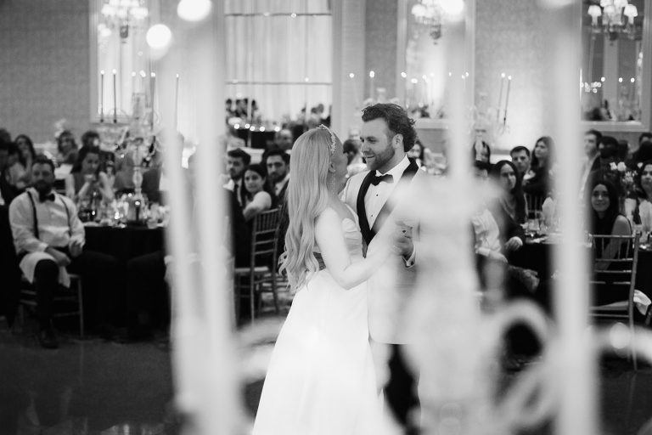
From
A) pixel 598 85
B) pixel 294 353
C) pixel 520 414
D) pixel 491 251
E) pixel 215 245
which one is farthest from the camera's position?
pixel 598 85

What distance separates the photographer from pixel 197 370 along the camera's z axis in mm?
1099

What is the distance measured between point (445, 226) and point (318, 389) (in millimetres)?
2211

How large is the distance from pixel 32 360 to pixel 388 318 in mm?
3346

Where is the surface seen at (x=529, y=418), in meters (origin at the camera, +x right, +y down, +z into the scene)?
(0.32, 0.32, 1.62)

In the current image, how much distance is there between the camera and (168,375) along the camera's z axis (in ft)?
18.9

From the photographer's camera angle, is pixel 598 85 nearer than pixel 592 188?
No

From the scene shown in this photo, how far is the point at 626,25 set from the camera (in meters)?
12.9

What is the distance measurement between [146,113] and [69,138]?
7.17ft

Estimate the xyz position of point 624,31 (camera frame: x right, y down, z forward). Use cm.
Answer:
(375, -233, 1295)

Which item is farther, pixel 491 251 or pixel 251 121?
pixel 251 121

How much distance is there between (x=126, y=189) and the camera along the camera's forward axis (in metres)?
8.16

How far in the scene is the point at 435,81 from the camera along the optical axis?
1380 centimetres

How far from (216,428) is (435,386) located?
0.25 meters

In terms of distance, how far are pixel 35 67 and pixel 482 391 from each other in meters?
15.1

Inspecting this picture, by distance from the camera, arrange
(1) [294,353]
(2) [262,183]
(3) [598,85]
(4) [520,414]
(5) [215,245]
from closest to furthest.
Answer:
1. (5) [215,245]
2. (4) [520,414]
3. (1) [294,353]
4. (2) [262,183]
5. (3) [598,85]

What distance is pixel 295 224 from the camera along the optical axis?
123 inches

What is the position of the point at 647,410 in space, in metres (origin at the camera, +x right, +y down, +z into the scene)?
(1.58, 0.95, 5.06)

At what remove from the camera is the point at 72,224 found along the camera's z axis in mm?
6820

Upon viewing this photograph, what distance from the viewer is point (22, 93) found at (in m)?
15.3

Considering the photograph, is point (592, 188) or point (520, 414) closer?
point (520, 414)

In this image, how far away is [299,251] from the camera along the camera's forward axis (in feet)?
10.3

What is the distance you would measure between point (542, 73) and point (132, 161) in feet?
23.5
